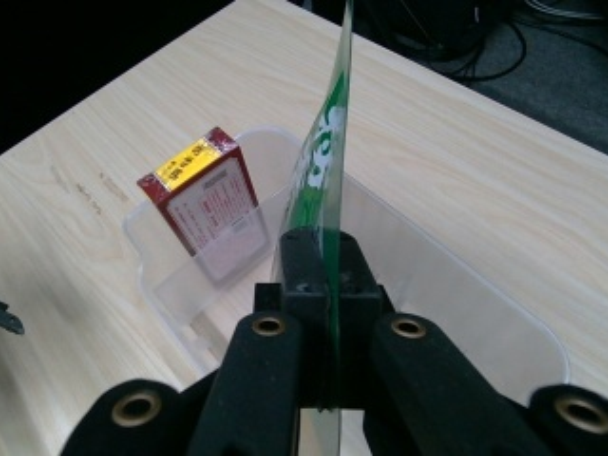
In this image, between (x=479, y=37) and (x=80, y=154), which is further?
(x=479, y=37)

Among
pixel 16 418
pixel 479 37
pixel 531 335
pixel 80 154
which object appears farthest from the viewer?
pixel 479 37

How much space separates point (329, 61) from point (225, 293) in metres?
0.282

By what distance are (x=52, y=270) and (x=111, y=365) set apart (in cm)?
11.2

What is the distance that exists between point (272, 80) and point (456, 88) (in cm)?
18.8

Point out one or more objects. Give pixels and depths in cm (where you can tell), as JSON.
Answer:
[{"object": "thin bag", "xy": [333, 133]}, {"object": "bin", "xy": [460, 285], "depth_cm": 23.5}]

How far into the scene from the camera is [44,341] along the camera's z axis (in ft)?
1.038

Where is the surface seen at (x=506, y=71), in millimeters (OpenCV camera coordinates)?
(649, -506, 1375)

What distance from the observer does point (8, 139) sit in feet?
1.882

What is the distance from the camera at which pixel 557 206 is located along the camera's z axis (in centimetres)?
34.2

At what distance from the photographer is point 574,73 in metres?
1.341

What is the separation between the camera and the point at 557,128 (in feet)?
4.068

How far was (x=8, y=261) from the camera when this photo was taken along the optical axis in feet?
1.174

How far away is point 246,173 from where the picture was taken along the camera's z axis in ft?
0.834

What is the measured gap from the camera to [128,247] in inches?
13.96

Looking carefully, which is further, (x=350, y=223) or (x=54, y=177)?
(x=54, y=177)

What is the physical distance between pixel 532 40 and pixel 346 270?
5.464 ft

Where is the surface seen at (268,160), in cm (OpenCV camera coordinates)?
(-2.7, -5.1, 31.1)
